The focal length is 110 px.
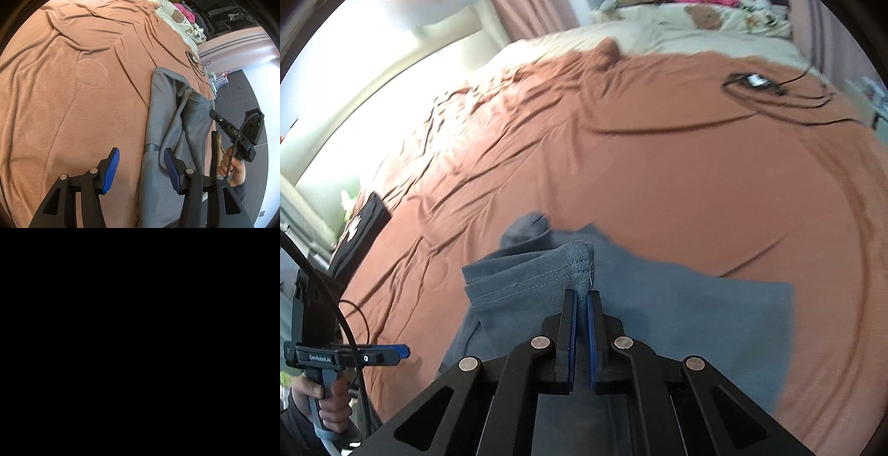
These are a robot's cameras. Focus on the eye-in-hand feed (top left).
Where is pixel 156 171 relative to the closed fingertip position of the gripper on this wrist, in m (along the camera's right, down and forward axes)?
(0.024, 0.041, 0.021)

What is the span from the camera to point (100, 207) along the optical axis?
4.6cm

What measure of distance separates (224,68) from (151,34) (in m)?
1.639

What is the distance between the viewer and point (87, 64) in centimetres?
12.9

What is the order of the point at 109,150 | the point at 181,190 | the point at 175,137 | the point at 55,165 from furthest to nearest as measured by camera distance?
the point at 175,137
the point at 109,150
the point at 55,165
the point at 181,190

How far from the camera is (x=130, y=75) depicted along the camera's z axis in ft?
0.597

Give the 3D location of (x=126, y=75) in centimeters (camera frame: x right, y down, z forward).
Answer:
(-2.5, -8.3, 18.0)

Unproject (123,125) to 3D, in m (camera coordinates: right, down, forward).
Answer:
(-0.026, 0.006, 0.154)

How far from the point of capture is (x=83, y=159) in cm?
10.5

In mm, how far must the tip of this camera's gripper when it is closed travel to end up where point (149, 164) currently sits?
38

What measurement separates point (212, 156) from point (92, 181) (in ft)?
2.007

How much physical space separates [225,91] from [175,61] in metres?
1.566

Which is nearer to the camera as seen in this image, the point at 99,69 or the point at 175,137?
the point at 99,69

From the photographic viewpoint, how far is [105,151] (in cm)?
12.7

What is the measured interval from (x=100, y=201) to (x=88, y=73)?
0.174m

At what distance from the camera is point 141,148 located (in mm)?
168

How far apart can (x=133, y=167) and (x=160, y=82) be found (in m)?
0.174

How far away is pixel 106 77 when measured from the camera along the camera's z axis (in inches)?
5.85

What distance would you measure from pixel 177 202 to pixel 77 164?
0.654 ft

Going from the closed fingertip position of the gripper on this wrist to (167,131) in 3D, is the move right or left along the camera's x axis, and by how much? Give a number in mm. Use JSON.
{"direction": "right", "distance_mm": 49}

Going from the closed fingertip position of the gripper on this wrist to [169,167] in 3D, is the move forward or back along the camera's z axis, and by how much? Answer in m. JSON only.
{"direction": "back", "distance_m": 0.040}

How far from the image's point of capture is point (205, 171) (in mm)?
388

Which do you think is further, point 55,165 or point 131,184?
point 131,184

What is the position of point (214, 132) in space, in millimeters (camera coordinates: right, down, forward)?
(429, 63, 519)

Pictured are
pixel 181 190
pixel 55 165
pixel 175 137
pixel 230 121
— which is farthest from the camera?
pixel 230 121

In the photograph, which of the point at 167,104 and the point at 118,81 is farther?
the point at 167,104

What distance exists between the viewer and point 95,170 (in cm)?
7.3
